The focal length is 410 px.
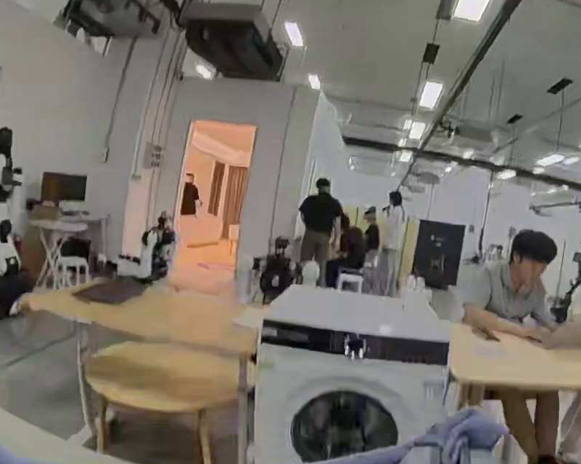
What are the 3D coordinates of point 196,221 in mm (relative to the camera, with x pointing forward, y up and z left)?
(6828, 178, 1549)

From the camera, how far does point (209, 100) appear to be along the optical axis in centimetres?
649.3

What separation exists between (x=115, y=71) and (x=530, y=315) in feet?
20.82

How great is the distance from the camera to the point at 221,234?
22.249ft

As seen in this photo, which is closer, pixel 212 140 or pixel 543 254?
pixel 543 254

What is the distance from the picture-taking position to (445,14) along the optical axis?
6.21m

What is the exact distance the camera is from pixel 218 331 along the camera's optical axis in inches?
55.57

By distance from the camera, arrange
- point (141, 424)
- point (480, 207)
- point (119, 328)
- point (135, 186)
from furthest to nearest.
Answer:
point (480, 207) → point (135, 186) → point (141, 424) → point (119, 328)

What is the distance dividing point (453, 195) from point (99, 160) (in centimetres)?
613.9

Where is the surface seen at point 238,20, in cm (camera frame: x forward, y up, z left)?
(481.0, 254.6, 81.1)

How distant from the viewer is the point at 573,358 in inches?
51.46

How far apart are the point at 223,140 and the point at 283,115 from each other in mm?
1136

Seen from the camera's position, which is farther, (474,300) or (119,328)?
(474,300)

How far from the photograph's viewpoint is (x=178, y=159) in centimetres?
655.6

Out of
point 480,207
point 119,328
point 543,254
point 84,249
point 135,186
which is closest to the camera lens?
point 119,328

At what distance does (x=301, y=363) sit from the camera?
1206 millimetres

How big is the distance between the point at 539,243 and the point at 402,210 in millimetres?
4529

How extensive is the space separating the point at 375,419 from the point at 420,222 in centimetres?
682.1

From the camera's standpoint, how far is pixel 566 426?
1.67 meters

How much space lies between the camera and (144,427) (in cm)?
195.6

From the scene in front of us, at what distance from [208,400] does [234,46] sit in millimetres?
4869

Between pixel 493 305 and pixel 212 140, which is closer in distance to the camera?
pixel 493 305

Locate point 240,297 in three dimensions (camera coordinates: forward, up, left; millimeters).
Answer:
(2757, -419, 338)
